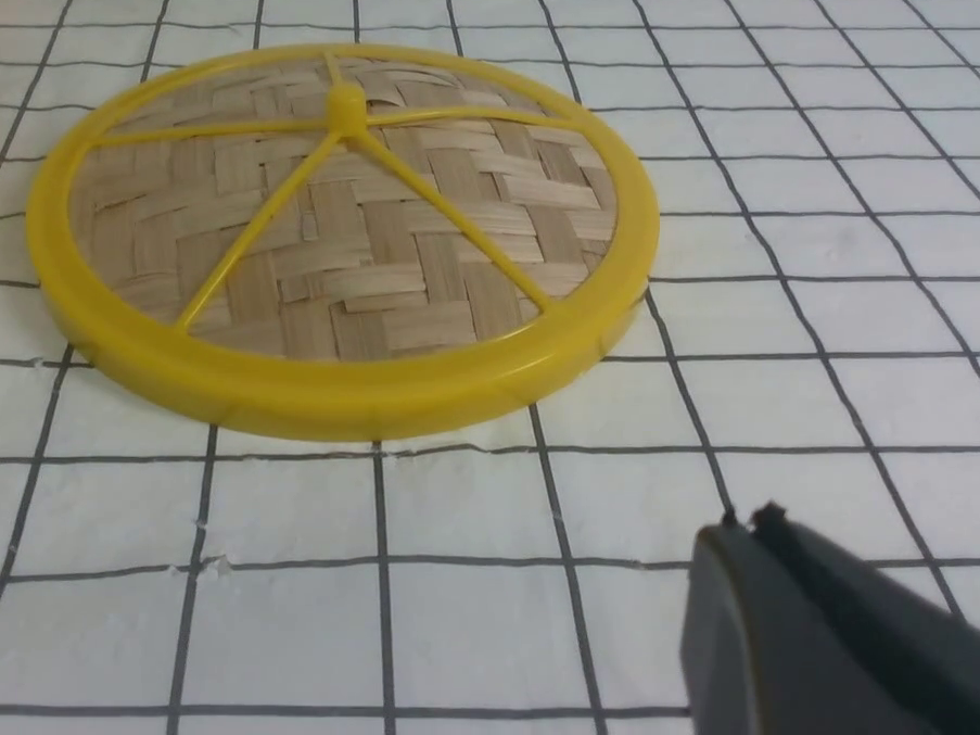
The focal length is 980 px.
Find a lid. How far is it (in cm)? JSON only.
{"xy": [347, 246], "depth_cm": 30.9}
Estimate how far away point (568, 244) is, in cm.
32.1
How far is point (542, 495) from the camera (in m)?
0.274
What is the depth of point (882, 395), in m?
0.303
